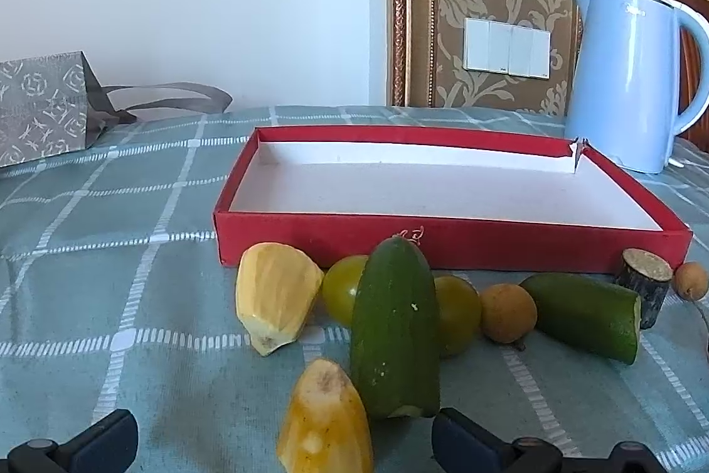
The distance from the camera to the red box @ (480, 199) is 13 in.
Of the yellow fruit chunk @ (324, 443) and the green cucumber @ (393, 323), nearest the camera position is the yellow fruit chunk.
